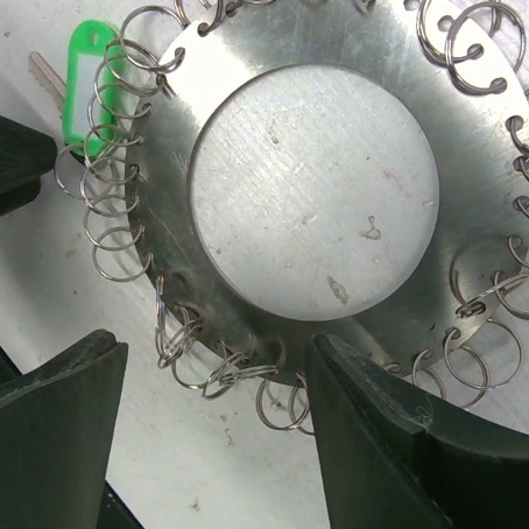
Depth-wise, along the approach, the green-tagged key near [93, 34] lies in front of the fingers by 108 mm.
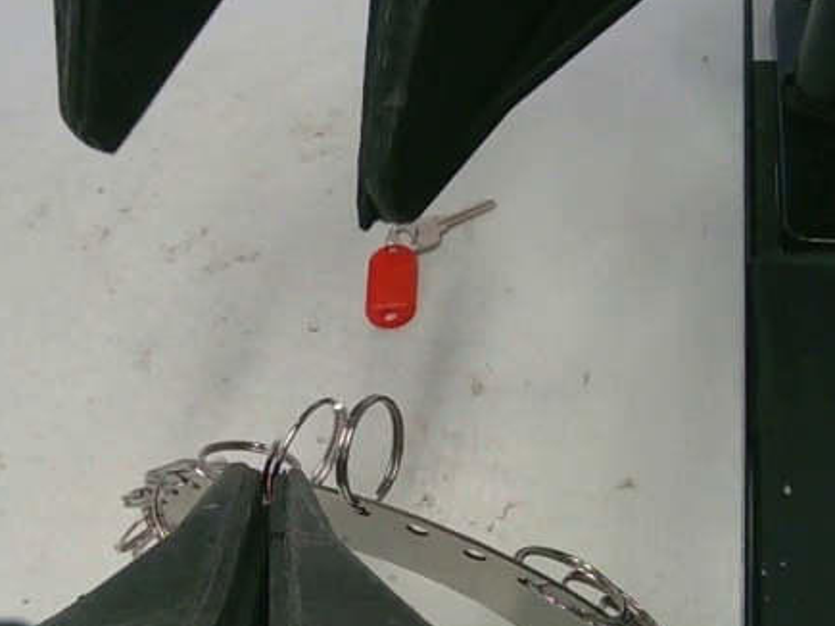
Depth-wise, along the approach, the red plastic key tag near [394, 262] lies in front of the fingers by 209 mm.
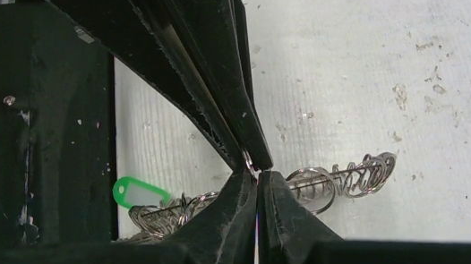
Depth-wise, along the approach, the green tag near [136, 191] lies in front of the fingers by 70 mm.
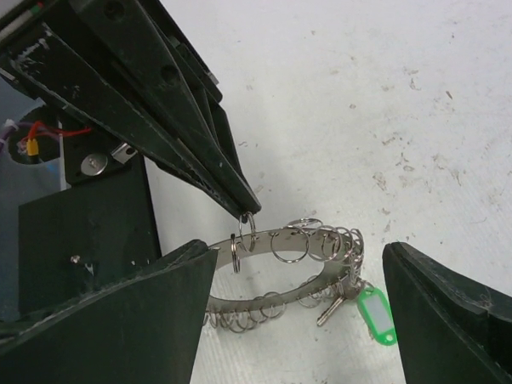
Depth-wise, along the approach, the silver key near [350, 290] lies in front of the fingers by 65 mm.
